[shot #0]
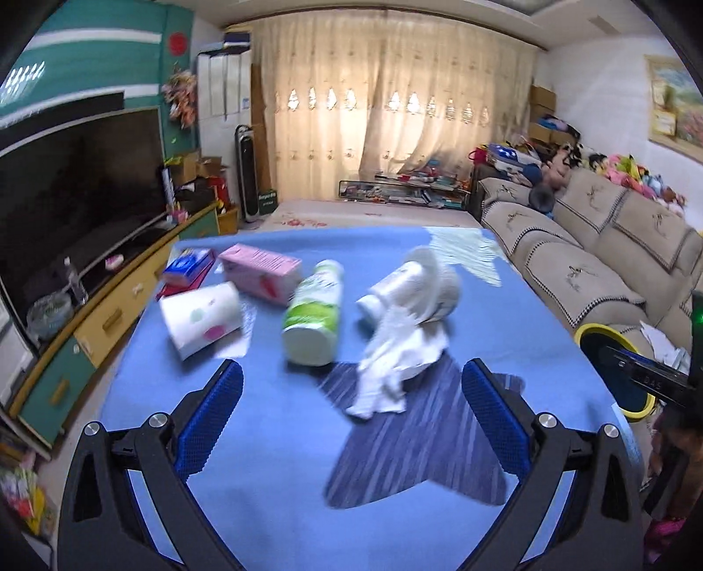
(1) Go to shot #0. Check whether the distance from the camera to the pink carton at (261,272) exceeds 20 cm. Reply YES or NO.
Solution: YES
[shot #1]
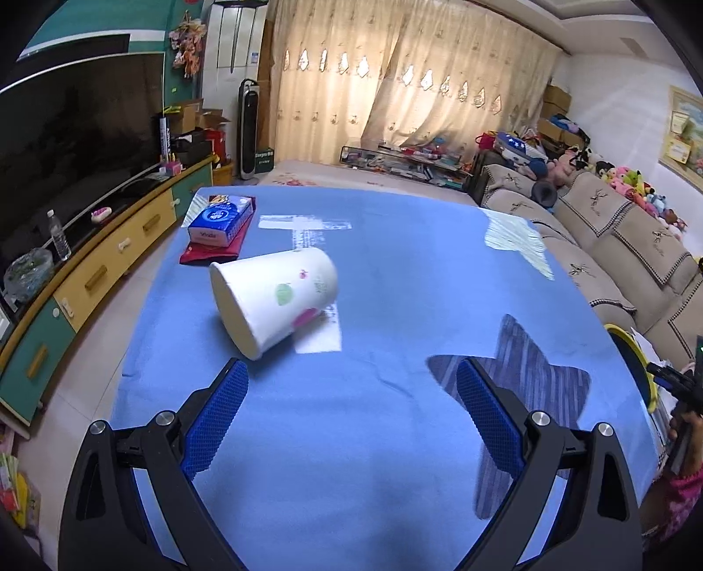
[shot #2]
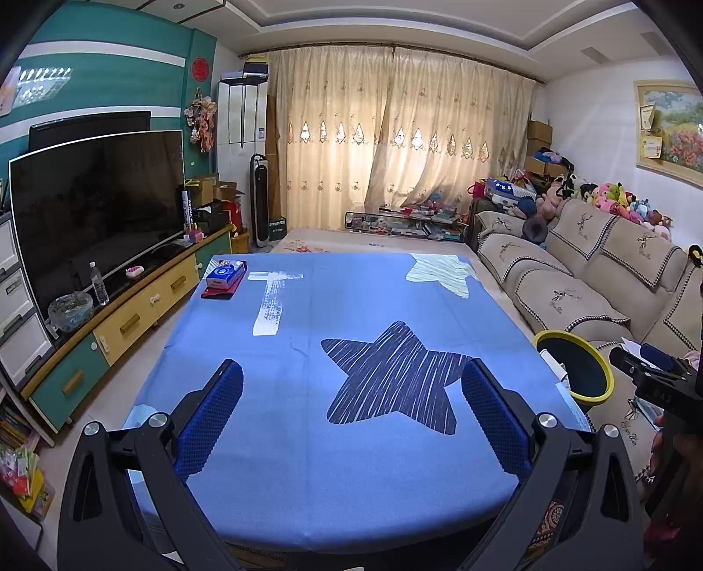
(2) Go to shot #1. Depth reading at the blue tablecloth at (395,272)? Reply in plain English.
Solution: Depth: 30.0 cm.
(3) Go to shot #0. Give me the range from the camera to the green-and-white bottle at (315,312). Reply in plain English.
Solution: It's roughly 24.1 cm from the lens.
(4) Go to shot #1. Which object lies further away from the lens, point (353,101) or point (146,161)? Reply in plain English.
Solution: Point (353,101) sits farther back.
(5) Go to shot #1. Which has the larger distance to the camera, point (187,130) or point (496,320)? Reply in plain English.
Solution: My answer is point (187,130).
